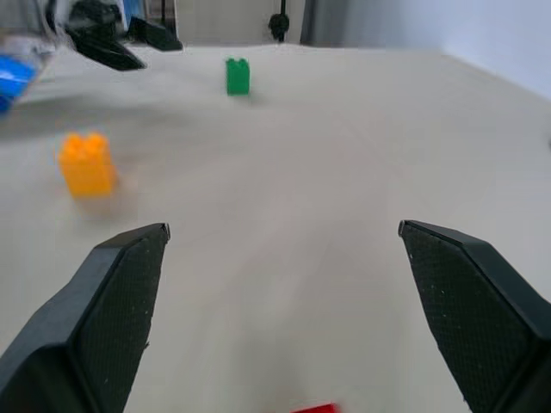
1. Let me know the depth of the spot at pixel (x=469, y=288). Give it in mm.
69 mm
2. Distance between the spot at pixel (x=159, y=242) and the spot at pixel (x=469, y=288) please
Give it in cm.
7.8 cm
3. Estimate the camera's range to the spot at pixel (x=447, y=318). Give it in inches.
3.0 in
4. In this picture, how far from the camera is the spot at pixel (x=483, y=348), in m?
0.065 m
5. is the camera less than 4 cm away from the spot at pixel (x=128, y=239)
no
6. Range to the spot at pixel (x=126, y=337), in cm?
7.0 cm
